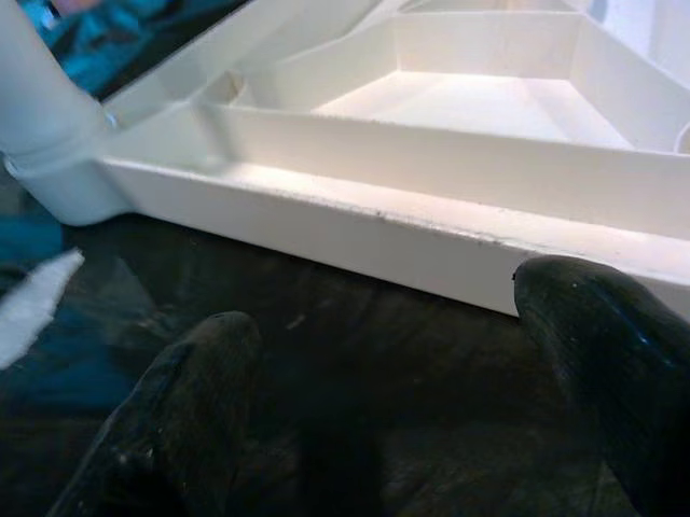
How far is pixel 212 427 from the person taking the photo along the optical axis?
2.76 inches

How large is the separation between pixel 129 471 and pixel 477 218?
0.524 feet

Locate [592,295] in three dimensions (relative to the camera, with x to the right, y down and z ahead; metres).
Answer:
(0.042, 0.007, 0.075)

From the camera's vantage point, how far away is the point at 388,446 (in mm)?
128

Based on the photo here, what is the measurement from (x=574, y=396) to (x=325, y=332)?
9.4 centimetres

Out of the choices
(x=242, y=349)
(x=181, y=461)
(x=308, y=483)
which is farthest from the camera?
(x=308, y=483)

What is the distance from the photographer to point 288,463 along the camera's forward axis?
13.0cm

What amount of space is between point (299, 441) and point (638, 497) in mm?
92

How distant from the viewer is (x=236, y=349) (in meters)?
0.089

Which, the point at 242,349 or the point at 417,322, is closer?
the point at 242,349

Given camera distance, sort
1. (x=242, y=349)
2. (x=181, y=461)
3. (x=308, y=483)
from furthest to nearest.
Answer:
(x=308, y=483) > (x=242, y=349) > (x=181, y=461)

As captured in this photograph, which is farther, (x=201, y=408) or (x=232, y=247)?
(x=232, y=247)

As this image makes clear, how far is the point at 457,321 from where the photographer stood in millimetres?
150

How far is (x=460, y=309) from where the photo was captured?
15.3cm

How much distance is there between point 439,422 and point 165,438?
0.092 m

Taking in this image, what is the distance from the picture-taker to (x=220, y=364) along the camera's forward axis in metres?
0.079

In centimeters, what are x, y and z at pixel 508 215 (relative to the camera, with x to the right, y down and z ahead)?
(6.8, -1.6, 18.4)

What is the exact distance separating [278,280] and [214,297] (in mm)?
28

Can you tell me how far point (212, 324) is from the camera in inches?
3.76

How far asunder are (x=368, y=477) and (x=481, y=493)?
3.1cm

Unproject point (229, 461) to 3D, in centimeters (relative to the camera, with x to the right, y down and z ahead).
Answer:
(-2.1, 3.7, 7.6)

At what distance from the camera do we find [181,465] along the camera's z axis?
6.0 cm
